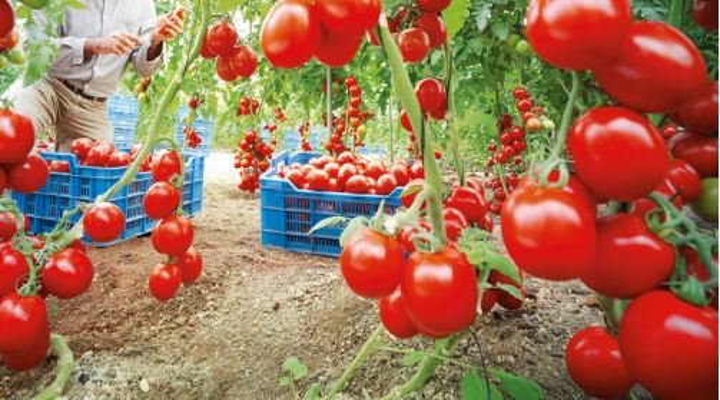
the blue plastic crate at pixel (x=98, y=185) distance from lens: 213.8 cm
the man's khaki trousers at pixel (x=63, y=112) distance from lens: 239.7 cm
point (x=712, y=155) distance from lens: 88.6 cm
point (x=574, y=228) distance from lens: 82.0 cm
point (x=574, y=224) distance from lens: 82.2 cm
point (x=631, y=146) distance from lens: 82.2 cm
